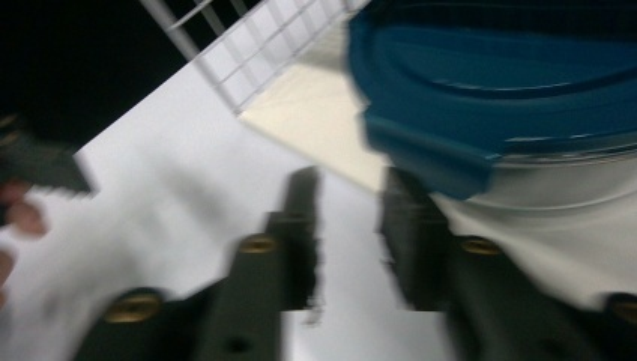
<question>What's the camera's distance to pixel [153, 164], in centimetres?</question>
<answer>Approximately 31.5 centimetres</answer>
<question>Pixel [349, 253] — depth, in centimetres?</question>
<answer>Approximately 18.0 centimetres</answer>
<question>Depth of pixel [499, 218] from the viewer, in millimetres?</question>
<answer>Approximately 145 millimetres</answer>
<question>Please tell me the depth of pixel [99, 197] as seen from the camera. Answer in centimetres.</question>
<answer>Approximately 31.7 centimetres</answer>
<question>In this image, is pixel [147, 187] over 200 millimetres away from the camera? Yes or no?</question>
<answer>Yes</answer>
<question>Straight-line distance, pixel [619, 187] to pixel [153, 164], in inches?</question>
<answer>Approximately 13.3 inches</answer>
